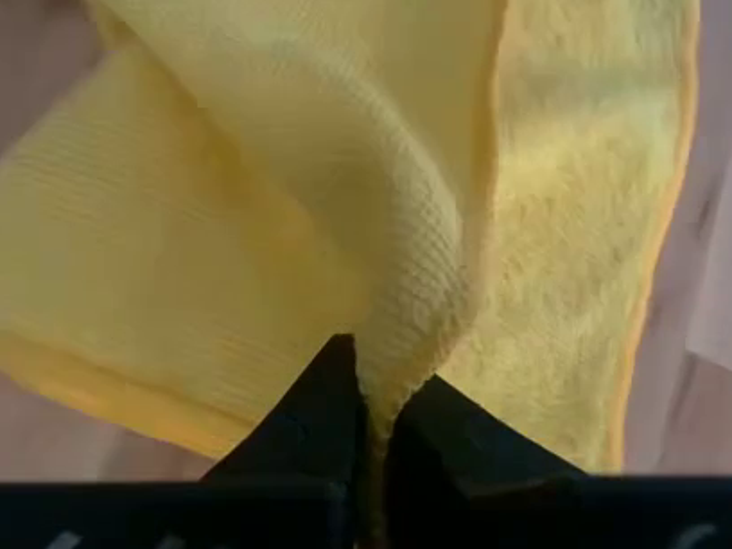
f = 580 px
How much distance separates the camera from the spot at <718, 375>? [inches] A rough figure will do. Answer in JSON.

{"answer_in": 7}

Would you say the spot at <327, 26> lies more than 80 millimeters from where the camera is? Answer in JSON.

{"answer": true}

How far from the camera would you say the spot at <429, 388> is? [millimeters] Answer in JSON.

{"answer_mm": 82}

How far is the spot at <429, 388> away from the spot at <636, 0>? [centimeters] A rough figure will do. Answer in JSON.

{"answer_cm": 16}

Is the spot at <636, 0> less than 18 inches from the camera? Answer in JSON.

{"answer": true}

